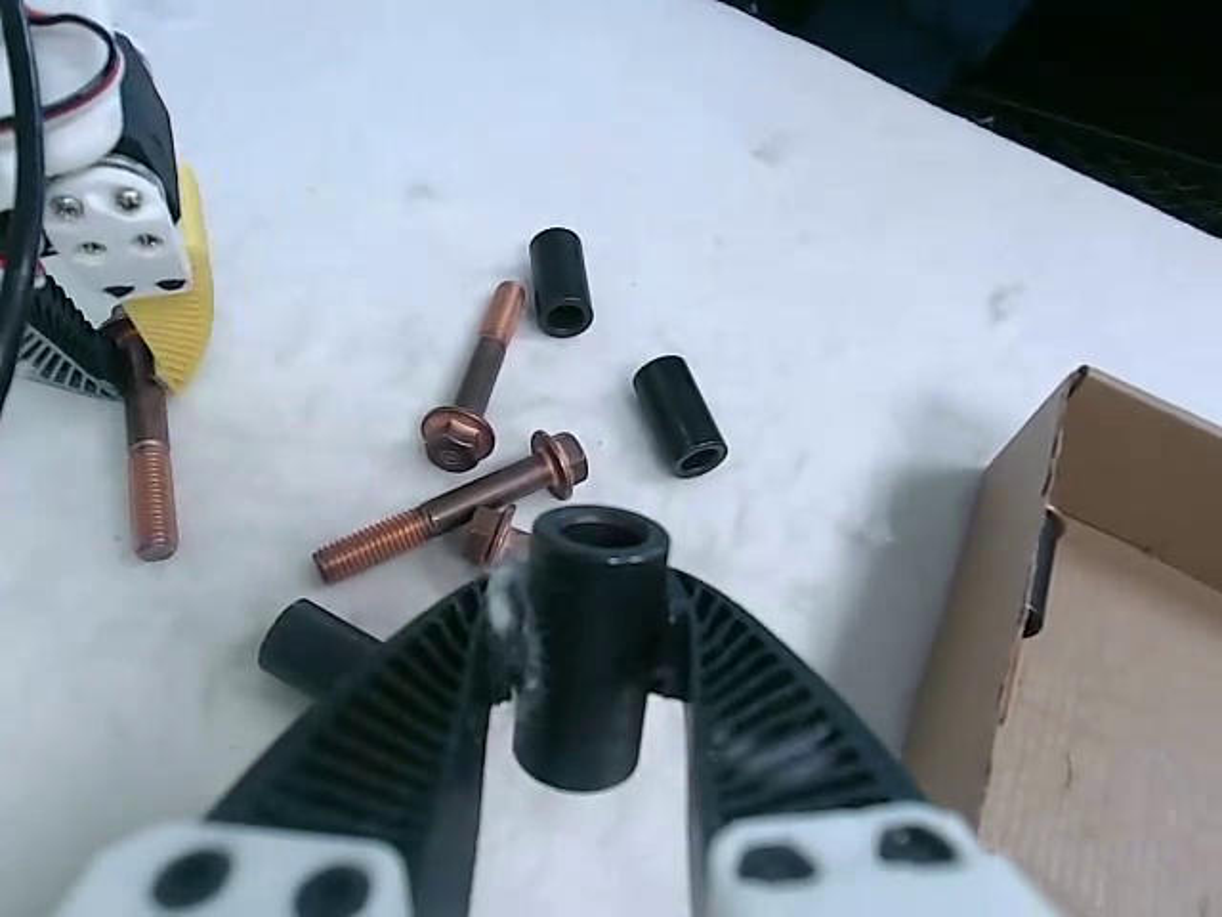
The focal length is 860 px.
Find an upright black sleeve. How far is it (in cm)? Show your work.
Location: (583, 660)
Endpoints: (558, 787), (613, 509)
Size in the image = √((613 − 558)² + (787 − 509)²) = 283 px
Physical size ≈ 4.1 cm
Distance from the camera = focal length × physical size ÷ size in the image = 860 × 4.1 ÷ 283 = 12.5 cm
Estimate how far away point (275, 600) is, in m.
0.217
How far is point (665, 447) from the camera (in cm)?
26.2
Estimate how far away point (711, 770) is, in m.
0.090
